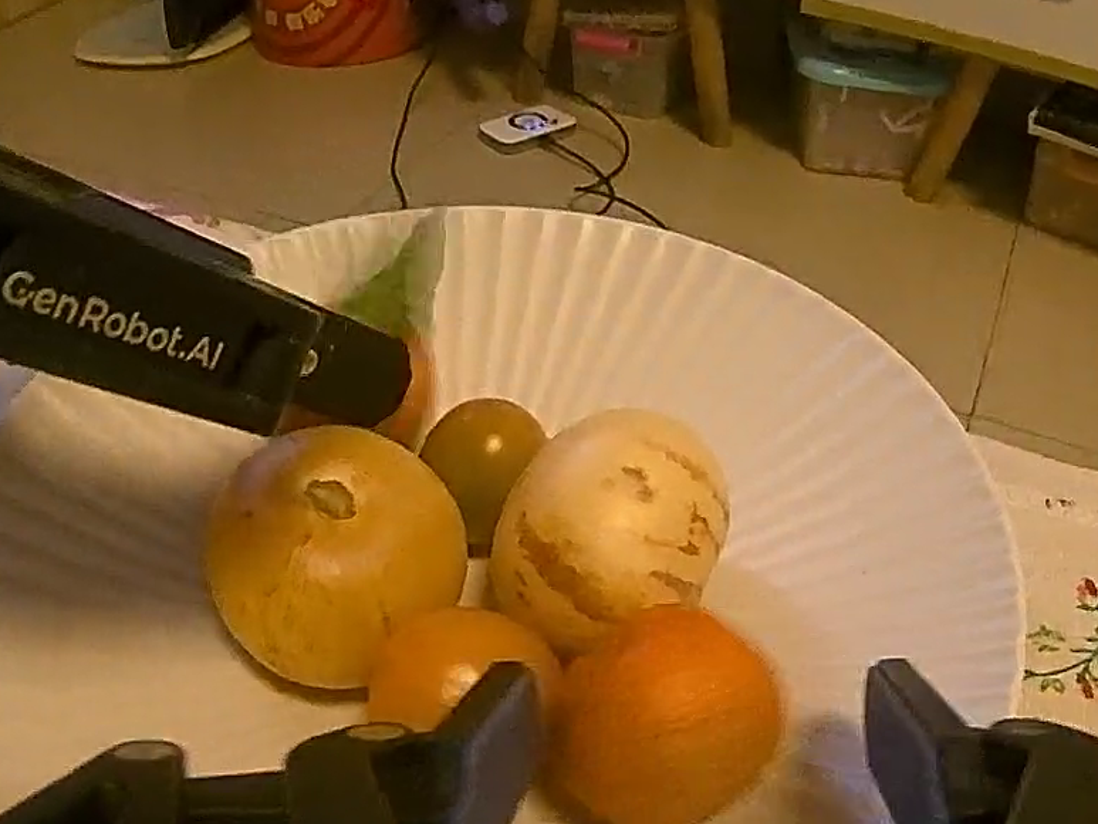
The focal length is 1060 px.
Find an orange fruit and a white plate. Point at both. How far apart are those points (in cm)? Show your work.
Orange fruit: pixel (665, 721), depth ≈ 15.4 cm
White plate: pixel (73, 631), depth ≈ 17.5 cm
Offset in the image plane ≈ 11.5 cm
Depth offset = 17.5 − 15.4 = 2.1 cm
Straight-line distance = √(offset in the image plane² + depth offset²) = √(11.5² + 2.1²) = 11.7 cm
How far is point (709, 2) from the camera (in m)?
0.993
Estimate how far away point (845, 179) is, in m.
1.064
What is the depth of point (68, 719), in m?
0.160
